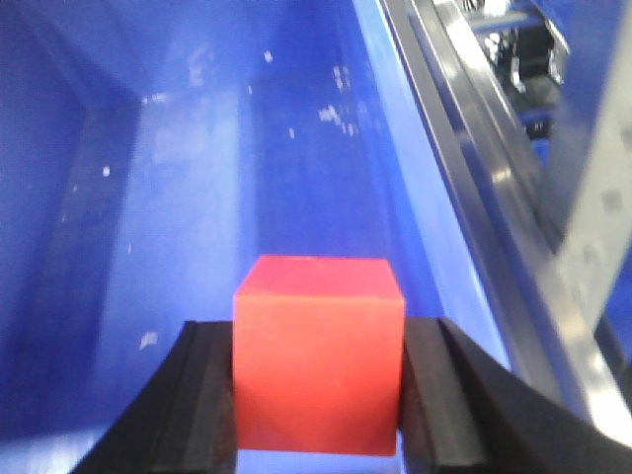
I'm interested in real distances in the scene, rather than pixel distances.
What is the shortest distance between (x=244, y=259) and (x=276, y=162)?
118 millimetres

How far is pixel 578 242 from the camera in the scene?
14.00 inches

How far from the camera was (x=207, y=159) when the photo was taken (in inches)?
20.24

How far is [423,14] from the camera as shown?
0.634 metres

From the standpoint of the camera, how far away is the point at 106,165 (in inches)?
20.83

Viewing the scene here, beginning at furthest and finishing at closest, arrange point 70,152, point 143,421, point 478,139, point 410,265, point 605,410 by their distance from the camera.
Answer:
point 70,152, point 478,139, point 605,410, point 410,265, point 143,421

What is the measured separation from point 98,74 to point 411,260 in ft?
1.507

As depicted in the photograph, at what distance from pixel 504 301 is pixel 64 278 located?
0.388m

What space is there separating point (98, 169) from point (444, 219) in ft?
1.400

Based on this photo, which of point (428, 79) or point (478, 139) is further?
point (428, 79)

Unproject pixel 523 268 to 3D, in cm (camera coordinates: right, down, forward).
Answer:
(15.7, 3.6, 37.6)

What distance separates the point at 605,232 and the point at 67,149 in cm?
51.5

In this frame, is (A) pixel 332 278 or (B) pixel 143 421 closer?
(B) pixel 143 421

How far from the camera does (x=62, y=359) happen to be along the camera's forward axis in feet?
1.295

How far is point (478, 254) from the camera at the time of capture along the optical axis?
449 mm

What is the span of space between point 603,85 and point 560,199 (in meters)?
0.099

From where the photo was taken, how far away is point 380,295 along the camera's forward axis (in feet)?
0.313

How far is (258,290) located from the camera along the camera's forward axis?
0.096m

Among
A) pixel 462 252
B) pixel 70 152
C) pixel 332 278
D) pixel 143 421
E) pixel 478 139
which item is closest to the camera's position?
pixel 143 421

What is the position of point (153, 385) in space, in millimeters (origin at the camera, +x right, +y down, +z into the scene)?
(-29, 29, 86)

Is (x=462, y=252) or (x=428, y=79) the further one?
(x=428, y=79)

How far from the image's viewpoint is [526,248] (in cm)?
38.2

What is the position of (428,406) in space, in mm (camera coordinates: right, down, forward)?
(18, 31, 83)
